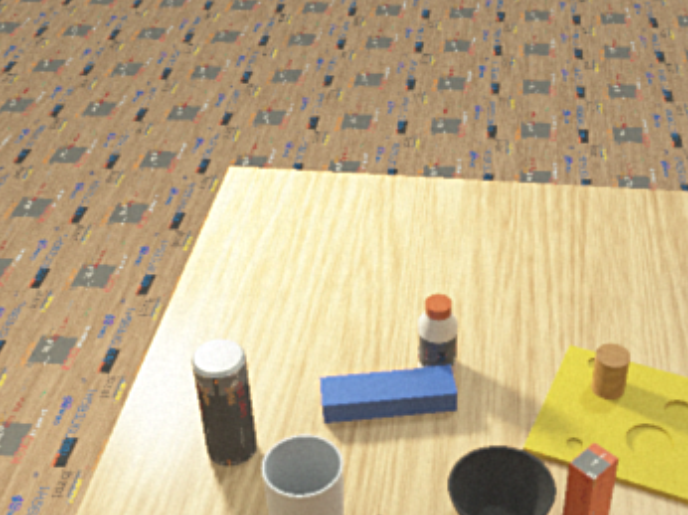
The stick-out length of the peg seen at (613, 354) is 0.05 m.
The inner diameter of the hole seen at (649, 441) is 0.05 m.
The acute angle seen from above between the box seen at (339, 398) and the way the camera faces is 87°.
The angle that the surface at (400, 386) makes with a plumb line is 90°.
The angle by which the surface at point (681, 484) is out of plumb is 89°.
